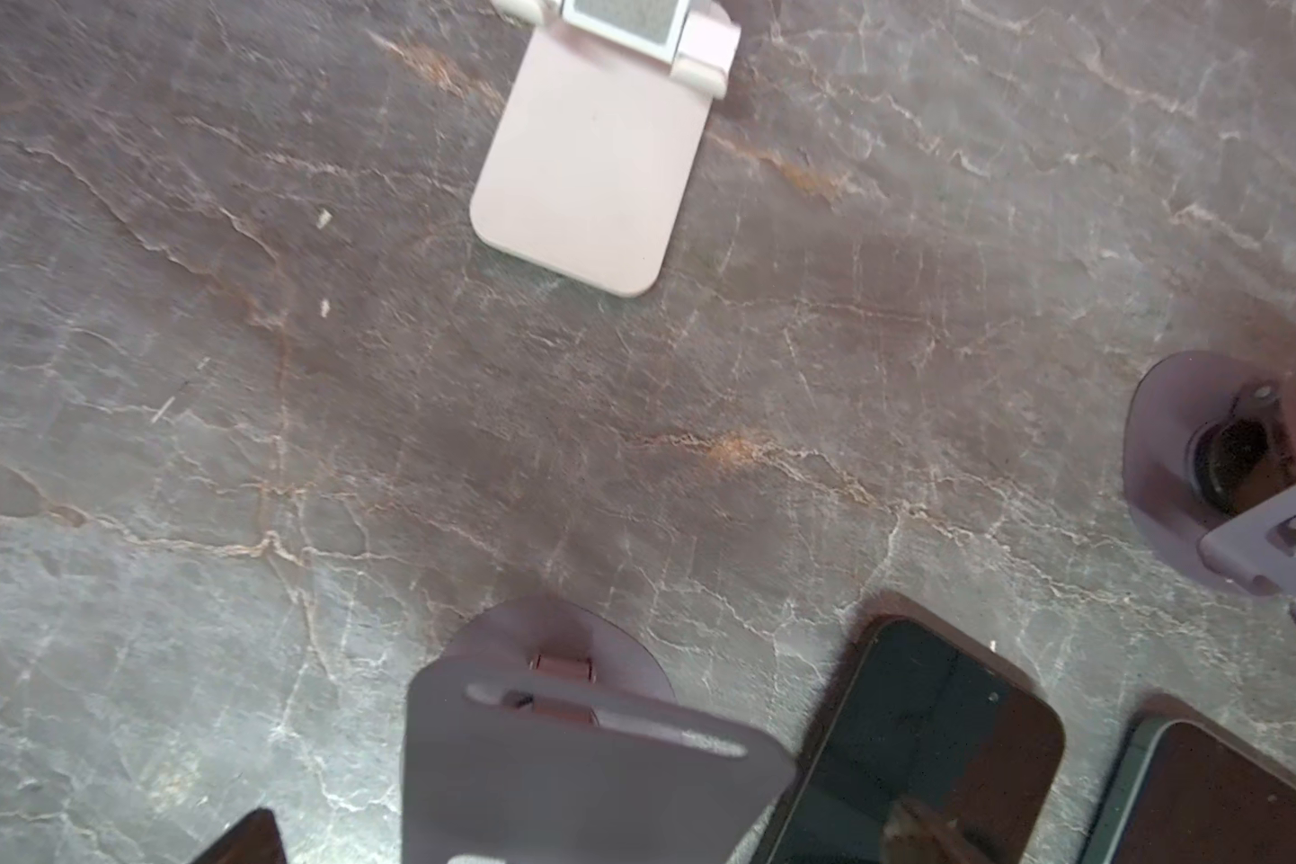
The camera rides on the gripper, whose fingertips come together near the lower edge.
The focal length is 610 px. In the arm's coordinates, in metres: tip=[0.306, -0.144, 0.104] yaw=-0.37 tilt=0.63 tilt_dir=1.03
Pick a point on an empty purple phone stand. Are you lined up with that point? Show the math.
Empty purple phone stand: at (569, 817)
Where the gripper would land if lowered vertically: (581, 821)
Error right in the picture ≈ -0.002 m
Error up in the picture ≈ -0.001 m
Picture right, in the arm's axes = (cos(yaw), sin(yaw)) = (cos(-0.37), sin(-0.37)) = (0.932, -0.362)
Picture up, in the arm's axes = (-sin(yaw), cos(yaw)) = (0.362, 0.932)
Move = error right × picture right + error up × picture up = -0.002 × (0.932, -0.362) + (-0.001) × (0.362, 0.932) = (-0.002, 0.000) m
Goal = tip + move = (0.306, -0.144) + (-0.002, 0.000) = (0.304, -0.144) m
Length of the move = √((-0.002)² + 0.000²) = 0.002 m
Lined up (within 0.02 m)? 0.002 < 0.02, so yes
